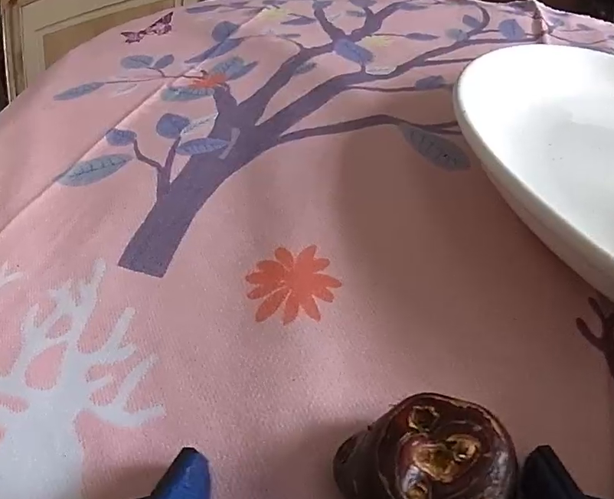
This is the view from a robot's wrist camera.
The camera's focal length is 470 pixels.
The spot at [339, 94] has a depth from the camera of 0.264m.
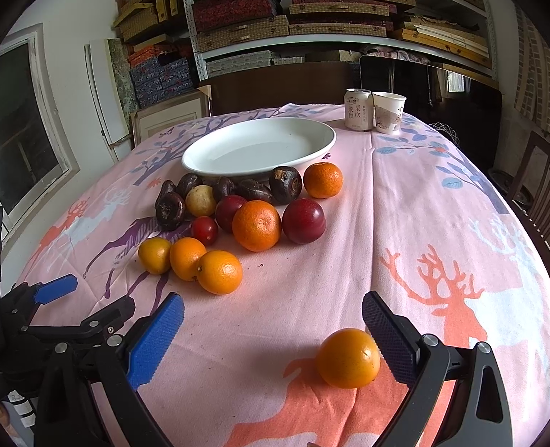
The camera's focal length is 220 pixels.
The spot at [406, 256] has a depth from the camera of 0.173m.
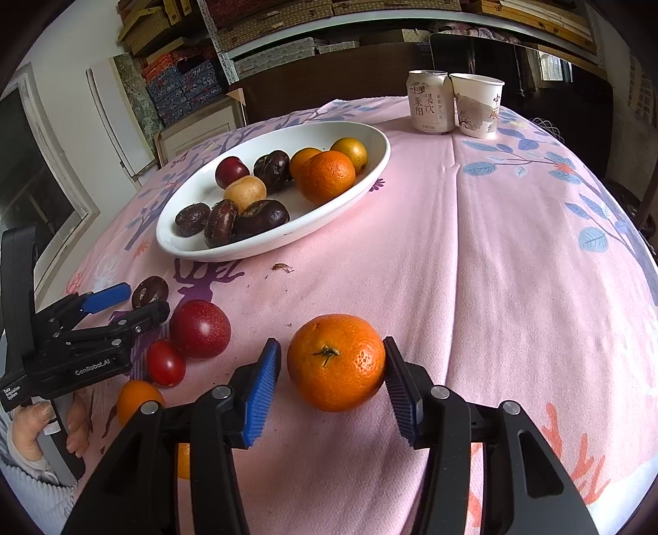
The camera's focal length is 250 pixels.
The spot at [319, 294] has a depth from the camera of 0.159m.
